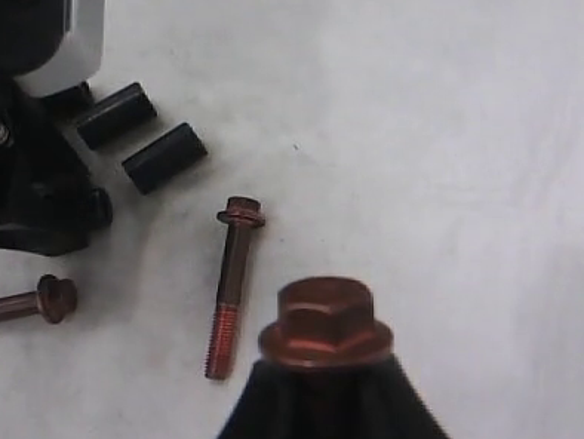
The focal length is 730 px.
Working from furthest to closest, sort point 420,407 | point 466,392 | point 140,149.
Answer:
point 140,149, point 466,392, point 420,407

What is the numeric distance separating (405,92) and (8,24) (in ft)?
0.602

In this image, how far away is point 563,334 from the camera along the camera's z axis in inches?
11.17

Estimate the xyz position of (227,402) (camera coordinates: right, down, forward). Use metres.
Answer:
(-0.025, 0.072, 0.291)

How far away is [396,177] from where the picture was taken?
31.5cm

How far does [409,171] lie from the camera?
31.5 cm

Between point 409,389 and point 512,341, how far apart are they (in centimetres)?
19.6

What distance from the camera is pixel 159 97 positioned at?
34.3cm

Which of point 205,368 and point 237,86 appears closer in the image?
point 205,368

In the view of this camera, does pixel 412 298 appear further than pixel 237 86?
No

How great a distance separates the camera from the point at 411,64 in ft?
1.093

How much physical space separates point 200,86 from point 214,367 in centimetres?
13.2

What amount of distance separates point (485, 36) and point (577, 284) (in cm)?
12.2

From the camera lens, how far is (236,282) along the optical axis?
29.9 cm

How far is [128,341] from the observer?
0.998ft

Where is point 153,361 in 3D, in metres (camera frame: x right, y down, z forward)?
(-0.056, 0.057, 0.300)

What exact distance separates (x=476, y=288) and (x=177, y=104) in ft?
0.524

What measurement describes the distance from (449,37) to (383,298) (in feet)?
0.424

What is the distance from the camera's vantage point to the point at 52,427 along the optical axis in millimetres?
296

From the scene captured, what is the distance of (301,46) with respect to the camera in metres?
0.344

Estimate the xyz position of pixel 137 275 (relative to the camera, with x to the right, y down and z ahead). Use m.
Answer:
(-0.066, 0.024, 0.314)

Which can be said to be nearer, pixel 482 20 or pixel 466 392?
pixel 466 392

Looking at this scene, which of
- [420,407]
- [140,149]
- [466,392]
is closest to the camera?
[420,407]
